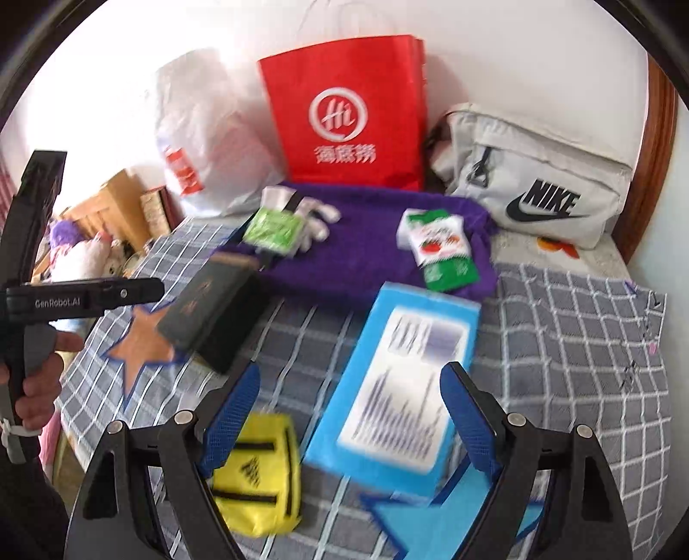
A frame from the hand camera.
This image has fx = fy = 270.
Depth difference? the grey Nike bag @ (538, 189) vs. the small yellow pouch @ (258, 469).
0.109 meters
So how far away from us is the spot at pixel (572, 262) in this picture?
0.292 meters
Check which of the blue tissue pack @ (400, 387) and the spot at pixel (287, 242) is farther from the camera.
The spot at pixel (287, 242)
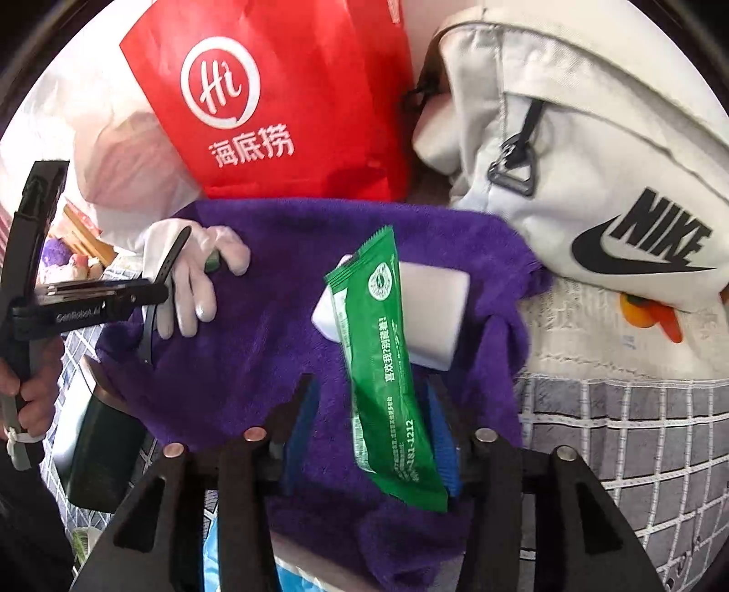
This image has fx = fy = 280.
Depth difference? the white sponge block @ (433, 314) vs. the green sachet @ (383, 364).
0.025 meters
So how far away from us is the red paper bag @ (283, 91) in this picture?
0.139 meters
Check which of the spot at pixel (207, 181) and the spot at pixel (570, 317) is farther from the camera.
The spot at pixel (207, 181)
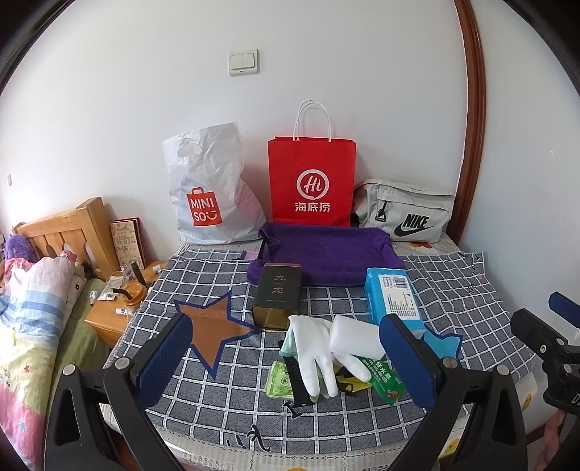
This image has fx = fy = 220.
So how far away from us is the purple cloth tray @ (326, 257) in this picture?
0.556 meters
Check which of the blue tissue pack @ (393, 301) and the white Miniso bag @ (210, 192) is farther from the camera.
The white Miniso bag
